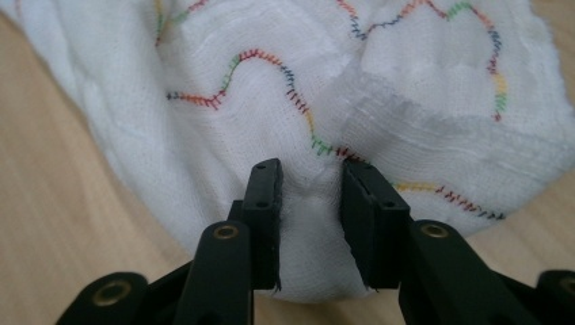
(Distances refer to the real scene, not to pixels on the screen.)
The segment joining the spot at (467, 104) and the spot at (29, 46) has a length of eighteen centimetres.
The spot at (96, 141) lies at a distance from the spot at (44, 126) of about four centimetres.
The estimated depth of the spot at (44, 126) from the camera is thirteen centimetres.
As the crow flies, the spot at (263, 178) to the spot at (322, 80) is five centimetres.
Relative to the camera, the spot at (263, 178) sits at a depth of eight centimetres.
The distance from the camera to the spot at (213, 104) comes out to twelve centimetres.
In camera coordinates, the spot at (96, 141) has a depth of eleven centimetres.
